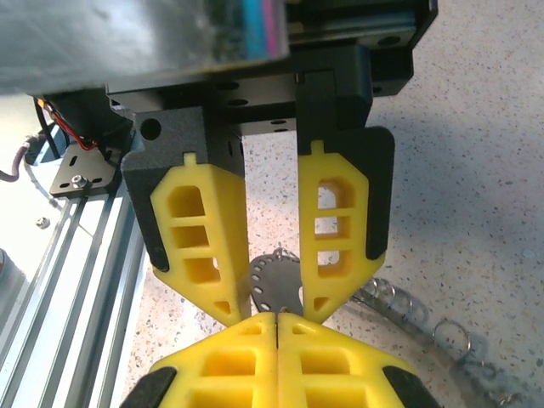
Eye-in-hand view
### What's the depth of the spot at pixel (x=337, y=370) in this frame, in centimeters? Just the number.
7.3

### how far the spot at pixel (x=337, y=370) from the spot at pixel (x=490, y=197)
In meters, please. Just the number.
0.246

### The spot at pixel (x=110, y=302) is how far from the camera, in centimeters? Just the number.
25.8

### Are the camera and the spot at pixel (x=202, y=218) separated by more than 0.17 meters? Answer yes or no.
No

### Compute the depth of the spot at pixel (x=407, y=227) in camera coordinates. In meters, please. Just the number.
0.254

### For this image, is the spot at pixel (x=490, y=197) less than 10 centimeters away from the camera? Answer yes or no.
No

